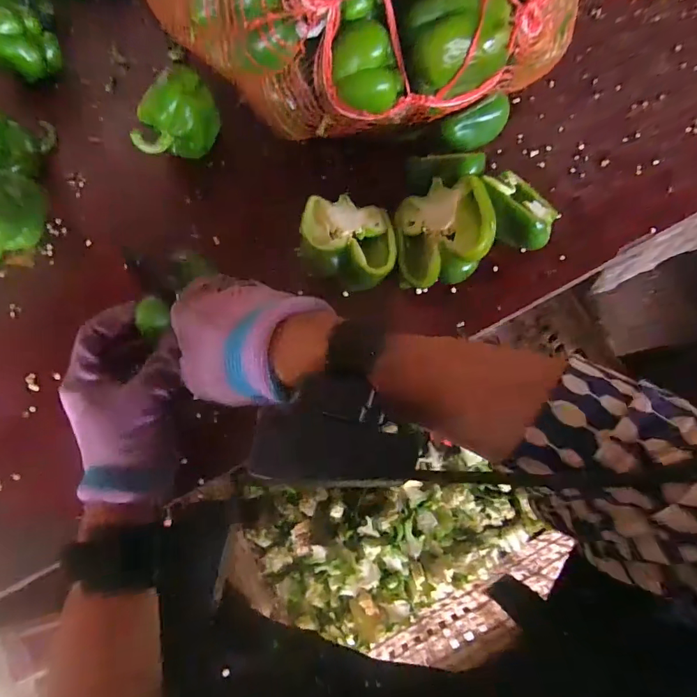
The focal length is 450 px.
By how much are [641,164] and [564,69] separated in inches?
6.10

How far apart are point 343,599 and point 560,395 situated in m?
0.558

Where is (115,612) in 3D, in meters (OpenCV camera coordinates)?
(-0.130, 0.147, 0.250)

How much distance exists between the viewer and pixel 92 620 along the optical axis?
24.1 centimetres

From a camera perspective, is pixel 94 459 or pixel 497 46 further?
pixel 497 46

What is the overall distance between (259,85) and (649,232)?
1.199ft

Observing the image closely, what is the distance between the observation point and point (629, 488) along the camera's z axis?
0.586ft

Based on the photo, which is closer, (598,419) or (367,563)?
(598,419)

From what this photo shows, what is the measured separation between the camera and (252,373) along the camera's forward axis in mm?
219

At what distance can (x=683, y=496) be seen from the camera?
0.169 m

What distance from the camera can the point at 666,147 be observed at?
436mm

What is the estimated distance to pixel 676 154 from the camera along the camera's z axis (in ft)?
1.413

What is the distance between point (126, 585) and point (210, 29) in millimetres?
383

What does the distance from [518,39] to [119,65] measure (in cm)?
46.1

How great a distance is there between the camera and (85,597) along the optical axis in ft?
0.798

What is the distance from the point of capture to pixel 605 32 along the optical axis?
531mm

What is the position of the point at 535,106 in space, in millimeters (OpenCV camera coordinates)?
(198, -256, 475)

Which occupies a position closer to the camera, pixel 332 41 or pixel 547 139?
pixel 332 41

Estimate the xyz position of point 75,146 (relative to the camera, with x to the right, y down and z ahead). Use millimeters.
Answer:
(-294, -218, 483)

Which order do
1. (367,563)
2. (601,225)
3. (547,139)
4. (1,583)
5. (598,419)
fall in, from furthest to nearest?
(367,563)
(547,139)
(601,225)
(1,583)
(598,419)

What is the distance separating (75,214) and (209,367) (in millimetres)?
324

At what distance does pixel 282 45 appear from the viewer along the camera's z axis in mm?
336

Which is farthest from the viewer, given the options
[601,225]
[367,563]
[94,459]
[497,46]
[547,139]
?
[367,563]
